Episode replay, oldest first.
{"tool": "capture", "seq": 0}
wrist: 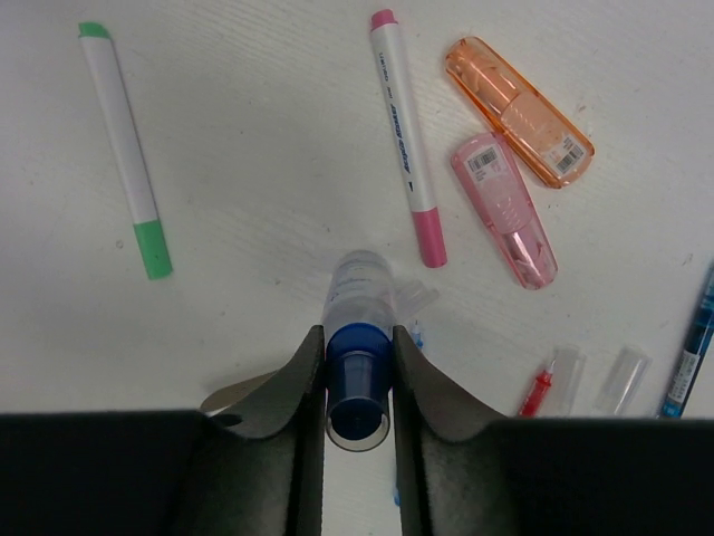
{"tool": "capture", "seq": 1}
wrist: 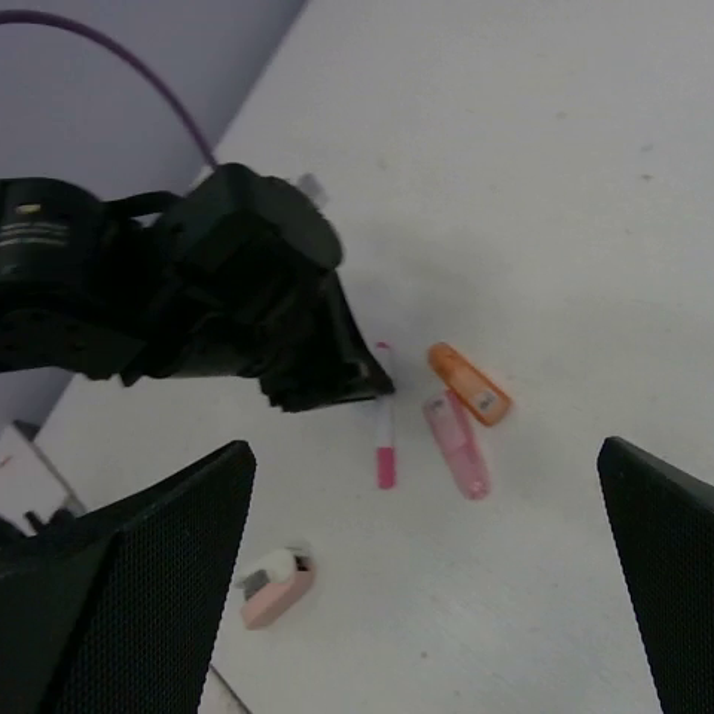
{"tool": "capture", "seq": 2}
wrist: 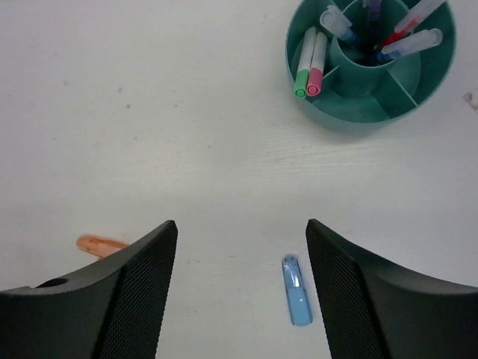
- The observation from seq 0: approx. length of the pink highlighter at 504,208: 0.085 m
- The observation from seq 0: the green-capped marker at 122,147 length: 0.123 m
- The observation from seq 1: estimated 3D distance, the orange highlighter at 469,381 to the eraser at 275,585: 0.208 m
